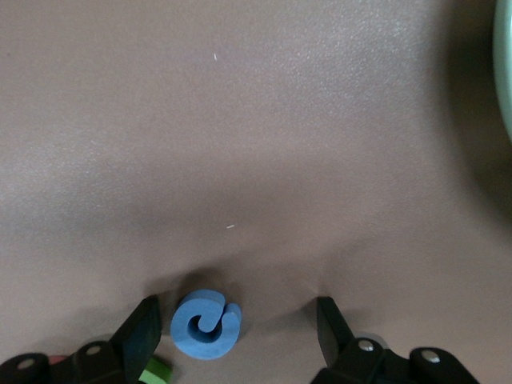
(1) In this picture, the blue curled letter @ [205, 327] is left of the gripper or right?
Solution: Left.
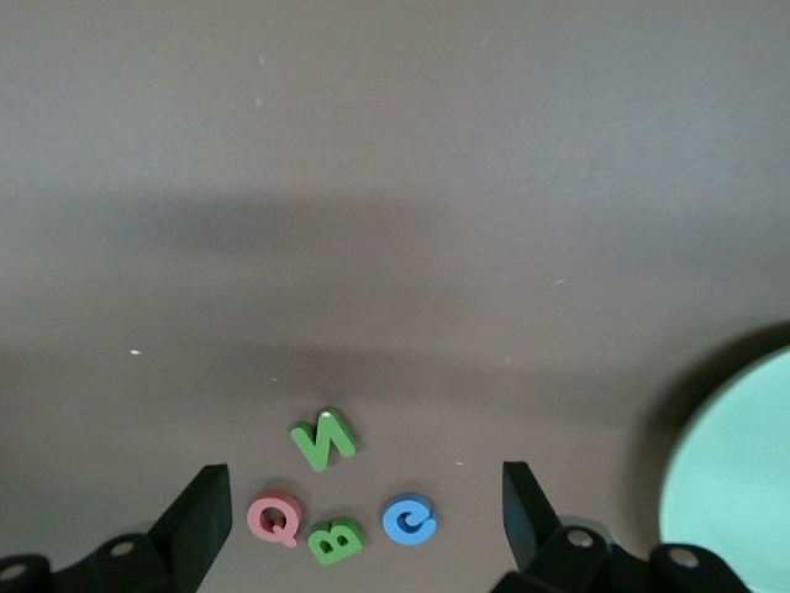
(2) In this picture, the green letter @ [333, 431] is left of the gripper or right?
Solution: Left.
